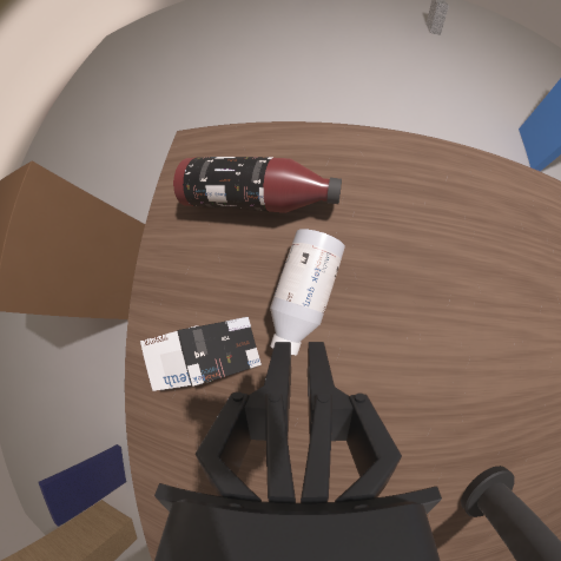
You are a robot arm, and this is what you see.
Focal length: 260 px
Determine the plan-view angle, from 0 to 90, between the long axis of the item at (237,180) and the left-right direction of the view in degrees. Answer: 10°
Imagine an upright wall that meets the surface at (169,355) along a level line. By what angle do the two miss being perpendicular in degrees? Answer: 0°
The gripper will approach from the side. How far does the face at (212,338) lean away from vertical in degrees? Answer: 41°
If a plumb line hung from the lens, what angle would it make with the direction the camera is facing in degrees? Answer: 13°
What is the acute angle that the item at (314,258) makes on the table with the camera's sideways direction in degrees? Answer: 71°
